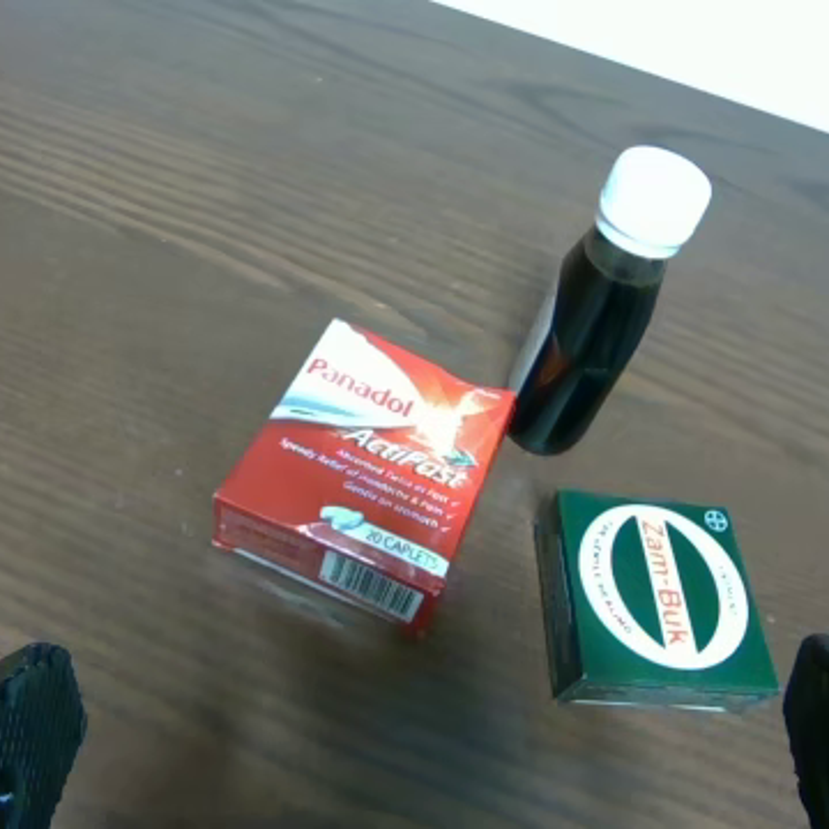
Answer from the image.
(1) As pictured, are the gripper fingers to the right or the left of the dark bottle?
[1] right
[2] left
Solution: [2] left
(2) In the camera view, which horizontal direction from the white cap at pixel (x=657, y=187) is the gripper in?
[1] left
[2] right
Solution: [1] left
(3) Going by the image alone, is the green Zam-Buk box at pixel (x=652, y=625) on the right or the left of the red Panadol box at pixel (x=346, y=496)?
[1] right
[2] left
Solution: [1] right
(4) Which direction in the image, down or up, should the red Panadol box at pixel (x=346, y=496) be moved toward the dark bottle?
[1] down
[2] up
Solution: [2] up
